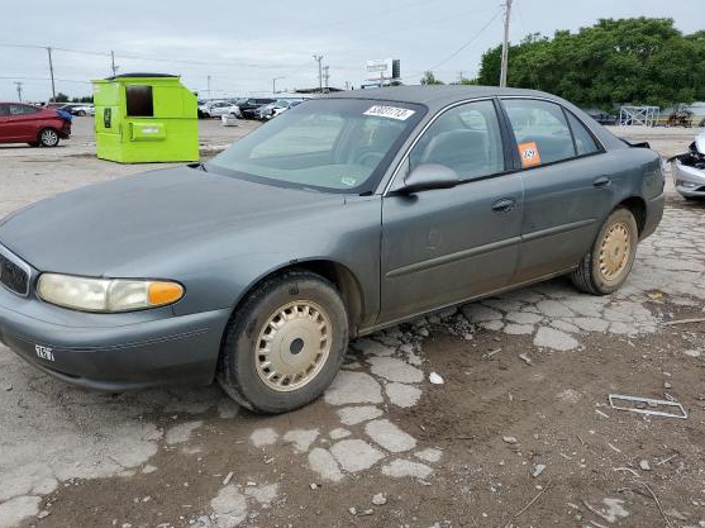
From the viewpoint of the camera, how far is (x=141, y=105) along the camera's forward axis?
13.1 meters

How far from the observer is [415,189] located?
10.3 feet

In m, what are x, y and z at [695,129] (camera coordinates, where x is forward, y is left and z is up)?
(37.62, -19.97, 7.81)

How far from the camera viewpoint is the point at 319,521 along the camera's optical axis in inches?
90.5

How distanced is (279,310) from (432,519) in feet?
3.49

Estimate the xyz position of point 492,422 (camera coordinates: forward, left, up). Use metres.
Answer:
(2.98, -0.64, -0.73)

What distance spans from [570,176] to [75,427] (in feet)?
10.3

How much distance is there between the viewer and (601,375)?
3.48 m

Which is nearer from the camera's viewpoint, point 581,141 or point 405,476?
point 405,476

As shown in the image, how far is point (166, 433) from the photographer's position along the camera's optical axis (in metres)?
2.85

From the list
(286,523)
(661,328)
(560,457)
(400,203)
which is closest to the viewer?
(286,523)

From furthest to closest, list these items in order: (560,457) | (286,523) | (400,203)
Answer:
(400,203) > (560,457) > (286,523)

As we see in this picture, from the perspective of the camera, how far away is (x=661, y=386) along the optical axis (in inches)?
132

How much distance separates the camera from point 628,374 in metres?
3.50

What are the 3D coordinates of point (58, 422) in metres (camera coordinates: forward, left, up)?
(2.91, 1.32, -0.71)

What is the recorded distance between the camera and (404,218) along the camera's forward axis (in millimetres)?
3191

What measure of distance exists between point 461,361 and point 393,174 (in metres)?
1.14

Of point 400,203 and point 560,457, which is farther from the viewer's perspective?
point 400,203

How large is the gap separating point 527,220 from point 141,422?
7.79 ft

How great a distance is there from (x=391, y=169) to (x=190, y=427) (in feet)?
5.12

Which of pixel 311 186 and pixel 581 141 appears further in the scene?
pixel 581 141

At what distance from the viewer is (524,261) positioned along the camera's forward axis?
12.8ft

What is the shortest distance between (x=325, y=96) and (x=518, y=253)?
5.13 ft
